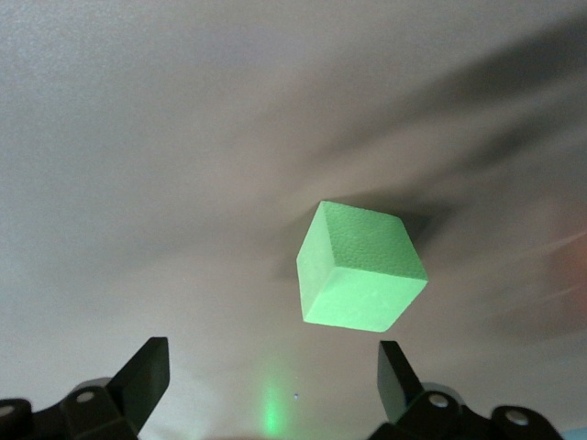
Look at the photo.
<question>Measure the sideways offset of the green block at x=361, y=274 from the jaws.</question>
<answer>Around 0.047 meters to the right.</answer>
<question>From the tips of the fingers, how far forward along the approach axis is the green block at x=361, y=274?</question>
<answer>Something like 0.041 meters.</answer>
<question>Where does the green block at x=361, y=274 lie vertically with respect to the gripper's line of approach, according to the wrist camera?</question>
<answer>Roughly 0.030 meters up.</answer>
